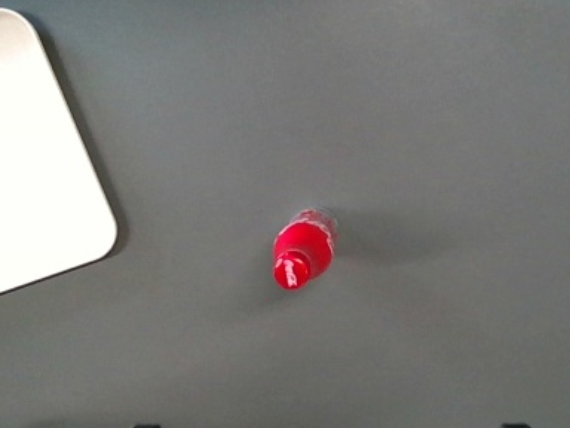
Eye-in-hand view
**Question:** Say the depth of point (24, 133). In centimeters, please.
**Answer:** 63.5 cm

**Question:** Let me know the depth of point (449, 144). In centimeters, please.
**Answer:** 58.2 cm

**Question:** How far is point (25, 138) from where the picture was taken? In centimeters, please.
**Answer:** 63.6 cm

**Question:** Please estimate how far point (449, 144) lies from point (24, 133). In centimeters, please.
**Answer:** 44.1 cm

**Question:** Quick one: depth of point (349, 397)? In centimeters, please.
**Answer:** 62.9 cm

**Question:** Report the depth value at point (6, 33). In centimeters, please.
**Answer:** 62.4 cm

**Question:** Less than 83 cm from the camera: is that where point (193, 180) is?
**Answer:** Yes

